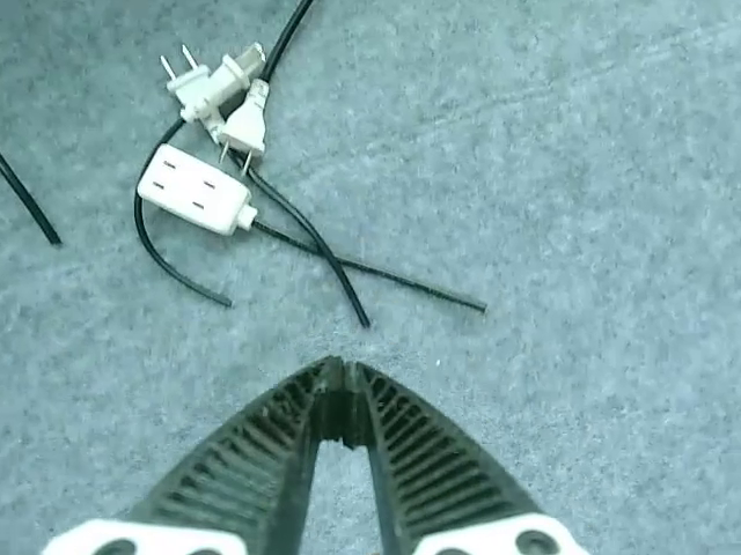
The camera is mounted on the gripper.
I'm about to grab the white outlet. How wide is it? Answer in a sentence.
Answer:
It's about 3.0 centimeters across.
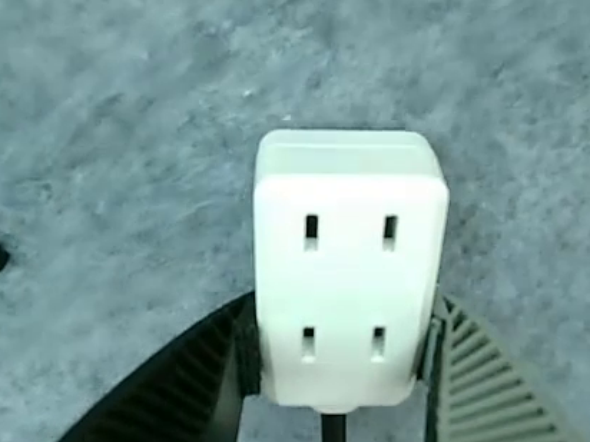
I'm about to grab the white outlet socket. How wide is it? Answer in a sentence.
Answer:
It's about 3.1 centimeters across.
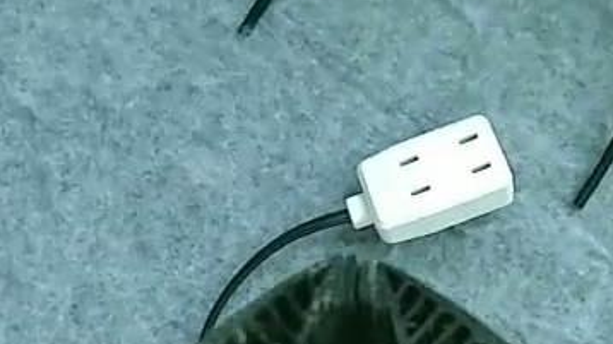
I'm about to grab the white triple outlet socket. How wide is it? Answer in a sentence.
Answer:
It's about 3.2 centimeters across.
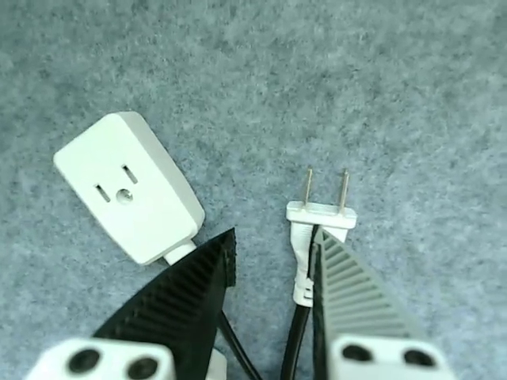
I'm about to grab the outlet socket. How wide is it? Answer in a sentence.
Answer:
It's about 3.3 centimeters across.
